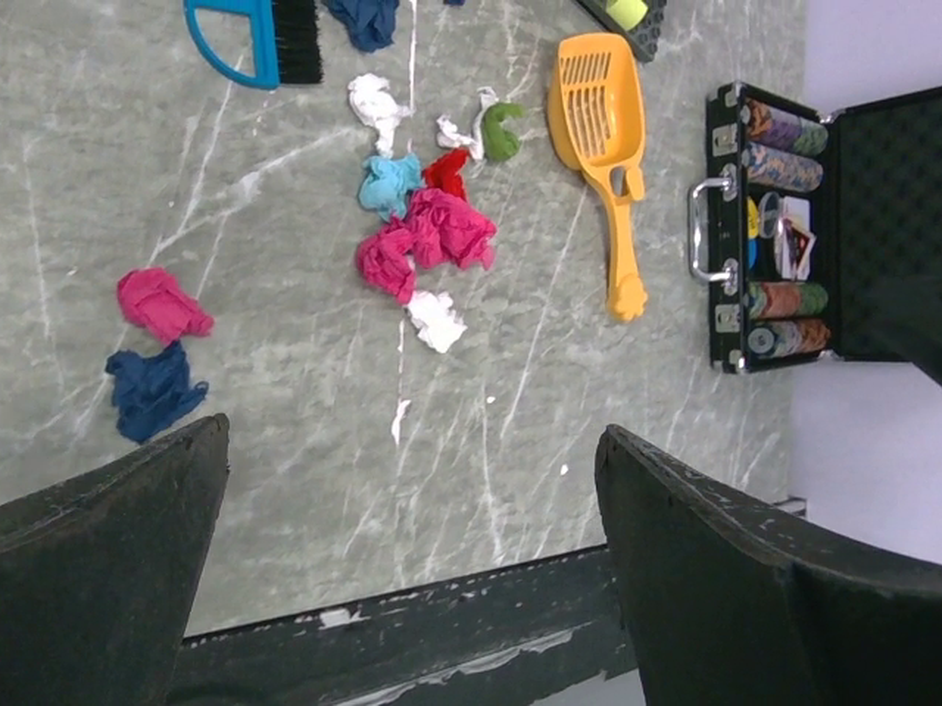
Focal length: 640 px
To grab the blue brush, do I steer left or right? The blue brush lies to the gripper's left.
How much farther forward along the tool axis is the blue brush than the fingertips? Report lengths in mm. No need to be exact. The gripper's remaining advance to be level with the blue brush is 311 mm.
